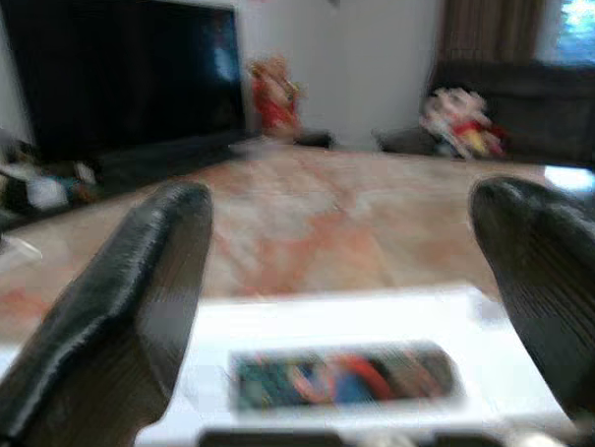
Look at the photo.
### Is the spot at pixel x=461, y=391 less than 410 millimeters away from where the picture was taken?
yes

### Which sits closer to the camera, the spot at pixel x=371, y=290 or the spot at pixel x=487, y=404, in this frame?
the spot at pixel x=487, y=404

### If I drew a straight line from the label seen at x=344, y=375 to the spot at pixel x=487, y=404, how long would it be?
81 millimeters

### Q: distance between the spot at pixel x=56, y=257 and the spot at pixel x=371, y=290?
373 millimeters

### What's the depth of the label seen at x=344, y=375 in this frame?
243 millimeters

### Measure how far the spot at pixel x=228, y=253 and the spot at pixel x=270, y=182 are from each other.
303 millimeters

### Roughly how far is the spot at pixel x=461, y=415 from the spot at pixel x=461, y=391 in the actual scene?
14 millimeters

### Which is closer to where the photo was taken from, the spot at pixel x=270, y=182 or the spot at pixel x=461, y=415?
the spot at pixel x=461, y=415

